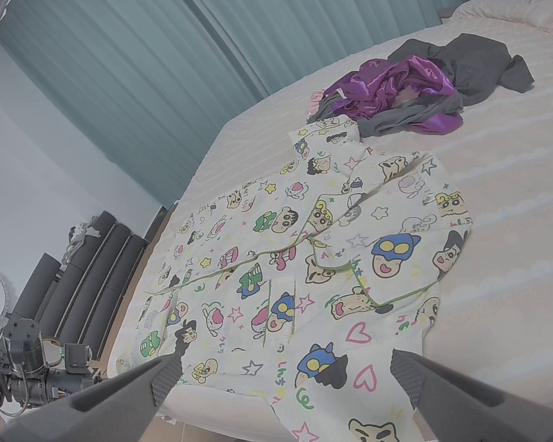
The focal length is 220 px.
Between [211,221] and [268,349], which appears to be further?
[211,221]

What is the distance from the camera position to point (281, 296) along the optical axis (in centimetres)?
27.4

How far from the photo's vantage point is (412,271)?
0.614 ft

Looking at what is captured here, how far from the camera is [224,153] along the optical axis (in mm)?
917

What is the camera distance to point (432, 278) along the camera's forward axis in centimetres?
17.9

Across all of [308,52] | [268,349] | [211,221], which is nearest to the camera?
[268,349]

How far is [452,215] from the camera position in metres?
0.204

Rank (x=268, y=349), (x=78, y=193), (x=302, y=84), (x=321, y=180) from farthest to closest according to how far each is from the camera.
1. (x=78, y=193)
2. (x=302, y=84)
3. (x=321, y=180)
4. (x=268, y=349)

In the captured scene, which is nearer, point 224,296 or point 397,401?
point 397,401

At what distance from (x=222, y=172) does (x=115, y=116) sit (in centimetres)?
175.0

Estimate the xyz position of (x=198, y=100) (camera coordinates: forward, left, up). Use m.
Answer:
(1.639, 0.613, 0.962)

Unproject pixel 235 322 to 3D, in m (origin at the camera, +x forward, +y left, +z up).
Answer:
(0.286, 0.057, -0.138)

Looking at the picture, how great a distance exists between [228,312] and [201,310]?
0.063 metres

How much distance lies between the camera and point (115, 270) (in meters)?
1.679

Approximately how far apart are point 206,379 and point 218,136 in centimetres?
128.7

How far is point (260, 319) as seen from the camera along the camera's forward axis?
10.44 inches

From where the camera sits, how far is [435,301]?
0.167 meters

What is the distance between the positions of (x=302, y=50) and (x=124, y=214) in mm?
2119

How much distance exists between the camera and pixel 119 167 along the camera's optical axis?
2091 mm

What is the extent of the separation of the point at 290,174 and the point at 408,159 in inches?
9.16

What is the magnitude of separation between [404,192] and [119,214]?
241.9 cm

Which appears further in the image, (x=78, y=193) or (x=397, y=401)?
(x=78, y=193)

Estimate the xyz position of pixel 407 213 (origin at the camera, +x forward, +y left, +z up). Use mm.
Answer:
(252, -160, 12)
